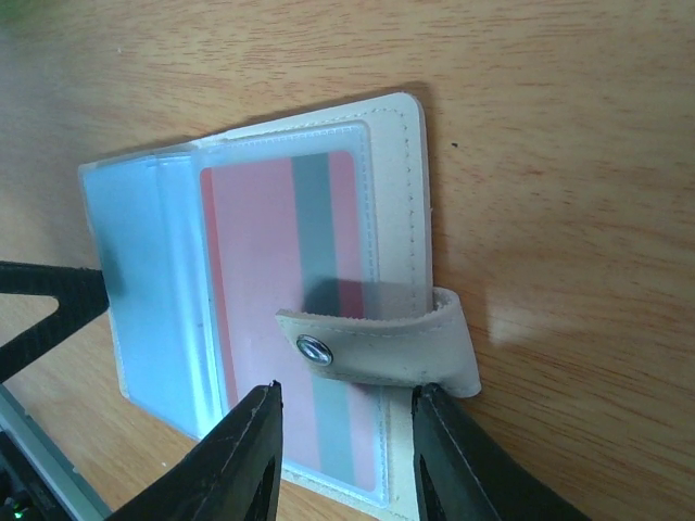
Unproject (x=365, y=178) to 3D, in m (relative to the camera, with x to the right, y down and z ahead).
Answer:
(0.005, -0.017, 0.092)

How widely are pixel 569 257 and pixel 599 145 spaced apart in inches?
0.77

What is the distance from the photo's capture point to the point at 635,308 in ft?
0.23

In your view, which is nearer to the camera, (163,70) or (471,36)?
(471,36)

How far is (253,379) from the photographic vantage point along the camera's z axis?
12.7cm

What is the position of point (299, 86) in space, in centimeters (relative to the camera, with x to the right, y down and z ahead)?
(-1.1, -4.3, 10.7)

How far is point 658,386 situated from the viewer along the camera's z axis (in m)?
0.07

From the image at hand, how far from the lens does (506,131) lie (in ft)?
0.26

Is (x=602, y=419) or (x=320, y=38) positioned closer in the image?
(x=602, y=419)

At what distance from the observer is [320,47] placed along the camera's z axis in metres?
0.10

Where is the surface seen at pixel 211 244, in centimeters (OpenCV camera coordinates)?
(-4.0, -0.4, 12.7)

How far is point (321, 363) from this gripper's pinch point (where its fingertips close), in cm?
1.2

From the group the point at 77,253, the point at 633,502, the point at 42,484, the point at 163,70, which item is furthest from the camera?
the point at 42,484

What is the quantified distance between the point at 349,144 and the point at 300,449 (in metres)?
0.09

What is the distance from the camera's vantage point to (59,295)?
0.483ft

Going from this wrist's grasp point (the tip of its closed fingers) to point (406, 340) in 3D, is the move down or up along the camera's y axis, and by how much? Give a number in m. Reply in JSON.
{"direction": "up", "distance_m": 0.018}

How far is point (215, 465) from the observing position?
0.200 ft

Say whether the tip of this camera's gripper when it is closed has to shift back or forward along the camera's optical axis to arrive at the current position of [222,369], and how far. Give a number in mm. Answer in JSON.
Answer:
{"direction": "forward", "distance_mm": 41}

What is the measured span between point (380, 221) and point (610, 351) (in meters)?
0.05

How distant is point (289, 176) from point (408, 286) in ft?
0.13

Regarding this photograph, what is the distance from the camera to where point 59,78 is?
188 mm

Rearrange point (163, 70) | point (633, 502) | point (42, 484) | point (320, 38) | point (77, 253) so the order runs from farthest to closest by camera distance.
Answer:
point (42, 484), point (77, 253), point (163, 70), point (320, 38), point (633, 502)

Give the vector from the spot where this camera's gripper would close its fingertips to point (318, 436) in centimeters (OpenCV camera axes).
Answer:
(-0.8, 1.4, 1.9)

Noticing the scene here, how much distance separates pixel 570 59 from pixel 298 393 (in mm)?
97

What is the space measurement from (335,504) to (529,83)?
120 mm

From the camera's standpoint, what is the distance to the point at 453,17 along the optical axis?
0.267 ft

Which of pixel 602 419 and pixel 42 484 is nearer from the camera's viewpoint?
pixel 602 419
